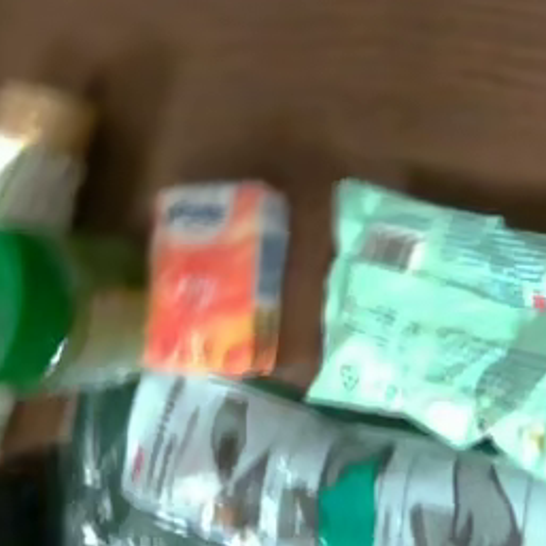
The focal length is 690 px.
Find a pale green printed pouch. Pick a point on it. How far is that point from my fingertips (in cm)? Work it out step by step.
Where the fingertips would meet: pixel (302, 491), depth ~ 9.5 cm
Pale green printed pouch: pixel (491, 317), depth ~ 21.6 cm
Ahead = object depth - fingertip depth = 21.6 - 9.5 = 12.1 cm
Right of the fingertips ~ 5.9 cm
Down from the fingertips ~ -1.0 cm
Straight-line distance = sqrt(ahead**2 + right**2 + down**2) = sqrt(12.1**2 + 5.9**2 + (-1.0)**2) = 13.5 cm
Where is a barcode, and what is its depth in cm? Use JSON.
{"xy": [391, 247], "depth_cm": 23.7}
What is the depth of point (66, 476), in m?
0.338
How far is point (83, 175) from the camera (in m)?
0.355
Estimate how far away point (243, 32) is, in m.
0.313
